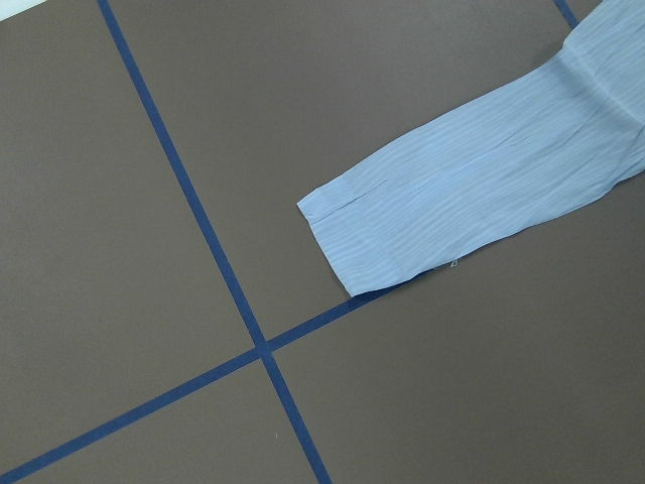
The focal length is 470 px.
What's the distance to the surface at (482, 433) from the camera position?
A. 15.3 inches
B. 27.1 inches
A.
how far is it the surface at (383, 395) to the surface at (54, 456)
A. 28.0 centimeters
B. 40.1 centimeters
A.
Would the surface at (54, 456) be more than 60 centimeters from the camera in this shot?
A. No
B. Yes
A.
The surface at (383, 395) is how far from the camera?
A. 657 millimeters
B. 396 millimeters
B.
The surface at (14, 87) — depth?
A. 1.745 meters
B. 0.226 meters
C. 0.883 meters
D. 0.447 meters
D.
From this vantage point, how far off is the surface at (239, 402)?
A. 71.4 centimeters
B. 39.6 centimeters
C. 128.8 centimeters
B.
